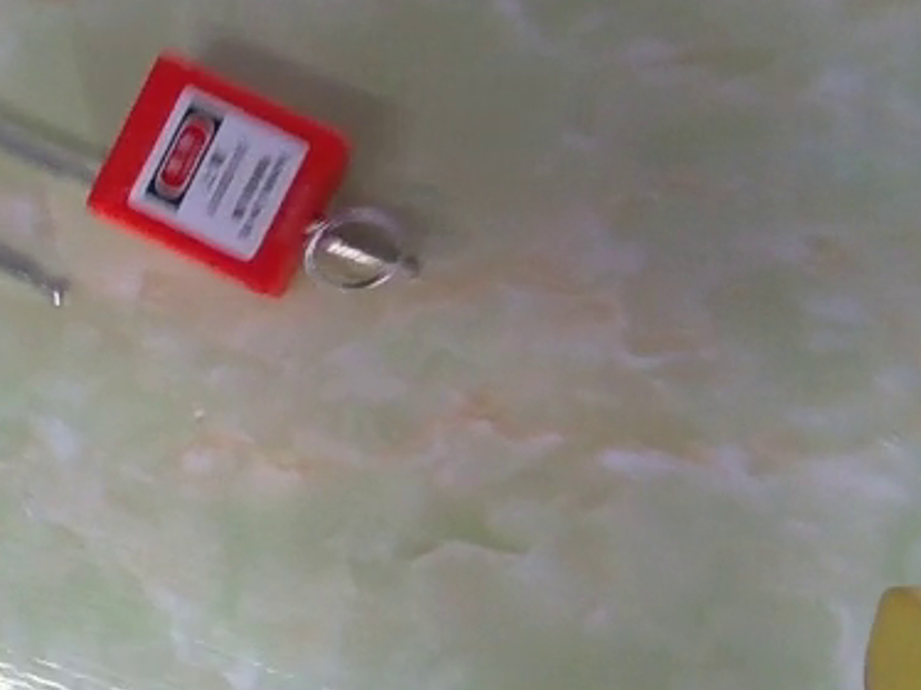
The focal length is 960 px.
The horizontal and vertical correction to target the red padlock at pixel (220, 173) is 4.2 cm left and 0.5 cm up.
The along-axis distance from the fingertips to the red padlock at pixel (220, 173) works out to 12.6 cm.
